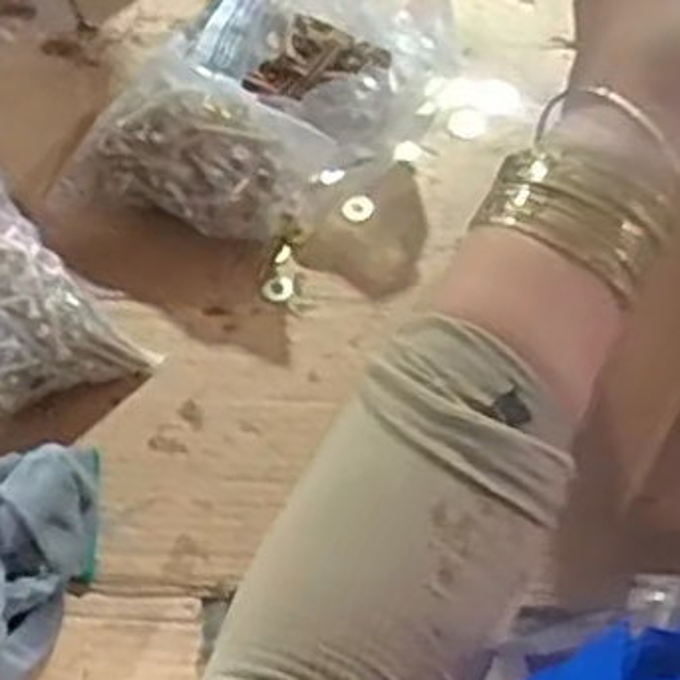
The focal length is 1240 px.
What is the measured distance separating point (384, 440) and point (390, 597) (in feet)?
0.144

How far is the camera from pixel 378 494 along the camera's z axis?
0.342m

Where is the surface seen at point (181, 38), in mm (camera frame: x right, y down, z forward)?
(-107, -204, 838)

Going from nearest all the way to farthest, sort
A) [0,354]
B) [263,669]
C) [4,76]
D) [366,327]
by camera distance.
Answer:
[263,669]
[0,354]
[366,327]
[4,76]

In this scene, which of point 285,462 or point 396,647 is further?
point 285,462

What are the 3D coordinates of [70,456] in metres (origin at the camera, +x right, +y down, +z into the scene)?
(-0.144, 0.062, 0.655)

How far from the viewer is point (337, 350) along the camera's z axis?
753mm

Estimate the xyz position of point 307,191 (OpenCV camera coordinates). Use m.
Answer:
(-0.022, -0.096, 0.804)

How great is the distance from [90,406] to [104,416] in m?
0.011

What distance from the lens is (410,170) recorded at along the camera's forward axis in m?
0.835

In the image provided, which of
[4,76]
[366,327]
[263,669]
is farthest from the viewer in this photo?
[4,76]

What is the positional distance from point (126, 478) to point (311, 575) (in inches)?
14.95

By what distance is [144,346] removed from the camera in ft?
2.423

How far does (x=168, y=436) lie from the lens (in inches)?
28.00

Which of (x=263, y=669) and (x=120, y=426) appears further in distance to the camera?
(x=120, y=426)

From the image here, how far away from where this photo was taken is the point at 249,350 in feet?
2.461

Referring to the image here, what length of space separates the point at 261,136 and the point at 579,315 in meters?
0.417

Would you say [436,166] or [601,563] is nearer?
[601,563]

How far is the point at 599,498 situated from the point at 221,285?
0.860 feet

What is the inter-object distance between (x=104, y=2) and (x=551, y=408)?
0.668 metres

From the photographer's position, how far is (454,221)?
826mm

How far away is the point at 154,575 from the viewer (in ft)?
2.167

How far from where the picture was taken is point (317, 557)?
1.097ft
